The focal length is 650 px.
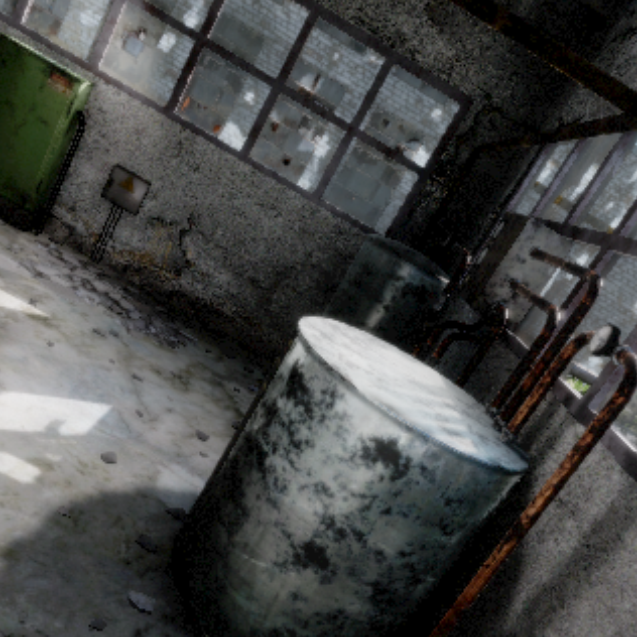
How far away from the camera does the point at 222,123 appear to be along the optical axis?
3635 centimetres

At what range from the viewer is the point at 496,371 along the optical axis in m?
6.20

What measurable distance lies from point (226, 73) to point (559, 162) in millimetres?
54828

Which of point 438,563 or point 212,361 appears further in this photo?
point 212,361

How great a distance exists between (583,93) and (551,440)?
5816mm

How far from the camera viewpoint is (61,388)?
21.4ft

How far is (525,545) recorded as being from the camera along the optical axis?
162 inches

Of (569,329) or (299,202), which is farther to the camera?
(299,202)

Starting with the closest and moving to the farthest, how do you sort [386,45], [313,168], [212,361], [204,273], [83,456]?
[83,456]
[212,361]
[386,45]
[204,273]
[313,168]

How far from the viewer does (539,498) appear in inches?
150

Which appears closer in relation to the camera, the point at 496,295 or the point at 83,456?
the point at 83,456

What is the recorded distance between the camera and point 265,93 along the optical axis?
108ft

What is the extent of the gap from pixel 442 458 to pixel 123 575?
98.2 inches

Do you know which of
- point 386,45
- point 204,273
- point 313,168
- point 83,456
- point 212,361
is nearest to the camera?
point 83,456

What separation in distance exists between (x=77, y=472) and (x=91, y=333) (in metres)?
3.07

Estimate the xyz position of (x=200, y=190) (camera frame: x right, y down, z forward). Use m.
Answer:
(-1.90, -1.99, 10.54)

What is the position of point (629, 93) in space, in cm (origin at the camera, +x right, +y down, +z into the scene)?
(199, -141, 432)

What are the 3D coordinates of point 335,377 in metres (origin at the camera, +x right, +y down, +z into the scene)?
(0.10, 0.40, 4.08)

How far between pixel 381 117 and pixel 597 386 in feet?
159

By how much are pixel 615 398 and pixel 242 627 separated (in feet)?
9.36

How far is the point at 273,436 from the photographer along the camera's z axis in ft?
14.2

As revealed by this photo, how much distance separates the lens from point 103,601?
4.22 metres

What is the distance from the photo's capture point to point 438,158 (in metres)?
10.3
